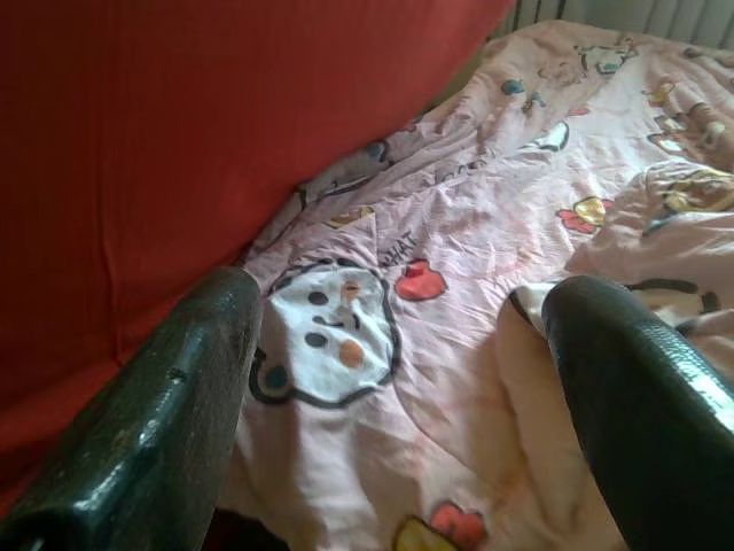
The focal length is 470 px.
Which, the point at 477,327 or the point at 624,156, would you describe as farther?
the point at 624,156

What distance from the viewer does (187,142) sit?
1.011 ft

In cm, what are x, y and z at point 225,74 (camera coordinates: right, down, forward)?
(-8.9, -12.6, 28.5)

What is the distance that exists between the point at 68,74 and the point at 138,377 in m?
0.21

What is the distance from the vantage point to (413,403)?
0.43 m

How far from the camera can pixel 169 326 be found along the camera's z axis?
0.241 ft

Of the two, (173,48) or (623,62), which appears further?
(623,62)

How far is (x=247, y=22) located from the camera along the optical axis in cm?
26.6

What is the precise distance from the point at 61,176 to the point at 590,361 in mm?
273

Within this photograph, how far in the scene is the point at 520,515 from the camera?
34.7 cm

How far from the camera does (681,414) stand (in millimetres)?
60

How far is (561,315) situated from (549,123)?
0.86 meters

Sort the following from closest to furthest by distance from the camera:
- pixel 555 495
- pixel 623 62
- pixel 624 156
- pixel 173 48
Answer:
1. pixel 173 48
2. pixel 555 495
3. pixel 624 156
4. pixel 623 62

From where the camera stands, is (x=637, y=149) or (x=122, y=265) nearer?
(x=122, y=265)

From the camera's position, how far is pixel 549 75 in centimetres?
103.9

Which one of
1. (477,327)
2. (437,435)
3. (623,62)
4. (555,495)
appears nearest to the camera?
(555,495)

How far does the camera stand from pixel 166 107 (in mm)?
267

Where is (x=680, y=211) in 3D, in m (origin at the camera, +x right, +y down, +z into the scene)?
(0.277, -0.059, 0.409)

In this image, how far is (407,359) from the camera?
473 millimetres

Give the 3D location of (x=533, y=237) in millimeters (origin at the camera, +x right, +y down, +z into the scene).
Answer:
(220, -54, 621)

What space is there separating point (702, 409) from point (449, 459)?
1.193ft

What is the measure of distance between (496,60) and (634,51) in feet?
1.40

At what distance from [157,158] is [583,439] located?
0.29 meters
